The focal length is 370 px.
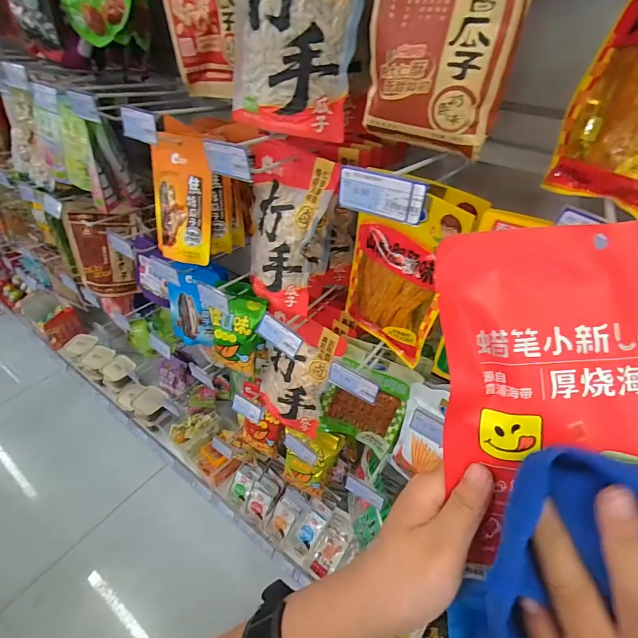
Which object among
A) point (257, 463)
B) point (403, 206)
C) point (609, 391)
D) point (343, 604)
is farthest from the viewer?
point (257, 463)

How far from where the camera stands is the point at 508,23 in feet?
1.140

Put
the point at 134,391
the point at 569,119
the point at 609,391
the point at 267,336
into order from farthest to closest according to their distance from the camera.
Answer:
the point at 134,391, the point at 267,336, the point at 569,119, the point at 609,391

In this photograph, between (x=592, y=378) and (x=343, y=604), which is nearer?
(x=592, y=378)

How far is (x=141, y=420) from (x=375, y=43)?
4.940ft

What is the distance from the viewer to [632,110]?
13.65 inches

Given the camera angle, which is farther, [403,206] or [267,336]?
[267,336]

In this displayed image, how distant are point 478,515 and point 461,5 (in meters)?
0.441

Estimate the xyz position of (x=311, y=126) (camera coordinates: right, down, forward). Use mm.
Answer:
(-9, -250, 482)

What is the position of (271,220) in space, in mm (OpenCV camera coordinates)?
(-80, -166, 623)

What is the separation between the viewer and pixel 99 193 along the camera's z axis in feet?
2.539

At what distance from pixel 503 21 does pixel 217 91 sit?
440 mm

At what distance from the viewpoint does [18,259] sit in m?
1.612

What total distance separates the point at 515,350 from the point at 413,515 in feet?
0.359

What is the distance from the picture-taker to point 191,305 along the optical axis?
2.813 ft

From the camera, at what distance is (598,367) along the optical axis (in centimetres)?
18.2

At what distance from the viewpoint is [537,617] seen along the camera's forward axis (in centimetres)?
18.9

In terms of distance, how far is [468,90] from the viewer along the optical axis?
38.6 centimetres

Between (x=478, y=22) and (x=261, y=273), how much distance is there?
446mm

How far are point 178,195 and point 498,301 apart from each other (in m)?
0.591

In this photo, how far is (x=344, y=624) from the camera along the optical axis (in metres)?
0.209

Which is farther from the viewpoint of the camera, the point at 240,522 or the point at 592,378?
the point at 240,522

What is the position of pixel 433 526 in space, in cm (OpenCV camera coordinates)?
(6.2, 11.3, 20.2)
